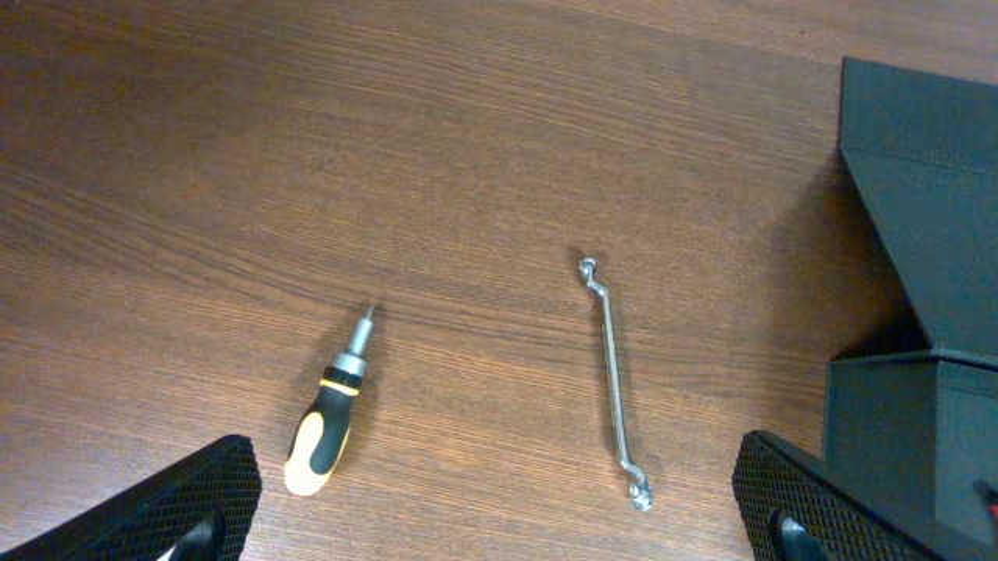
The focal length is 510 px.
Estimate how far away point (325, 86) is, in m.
0.375
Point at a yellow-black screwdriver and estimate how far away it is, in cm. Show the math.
Position in the image: (331, 424)
Edge pixels: (298, 494), (372, 310)
Size in pixels = sqrt((372 - 298)**2 + (494 - 310)**2) = 198 px
True size ~ 11.7 cm
Depth = focal length * true size / size in pixels = 510 * 11.7 / 198 = 30.1 cm
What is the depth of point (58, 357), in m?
0.326
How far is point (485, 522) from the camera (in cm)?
31.8
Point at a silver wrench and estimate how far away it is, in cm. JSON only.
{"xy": [613, 382], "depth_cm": 33.0}
